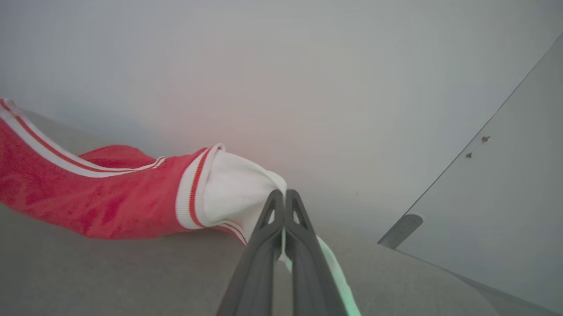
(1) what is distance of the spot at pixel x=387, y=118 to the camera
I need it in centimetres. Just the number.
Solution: 34.4
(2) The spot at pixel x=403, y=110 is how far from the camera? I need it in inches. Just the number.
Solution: 13.0
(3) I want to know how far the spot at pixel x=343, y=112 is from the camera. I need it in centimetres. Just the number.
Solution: 35.8
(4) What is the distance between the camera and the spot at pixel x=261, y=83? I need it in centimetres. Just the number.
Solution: 36.5
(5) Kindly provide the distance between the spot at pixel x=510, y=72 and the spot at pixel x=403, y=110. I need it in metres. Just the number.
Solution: 0.133
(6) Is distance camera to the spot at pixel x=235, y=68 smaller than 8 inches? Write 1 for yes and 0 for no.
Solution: 0
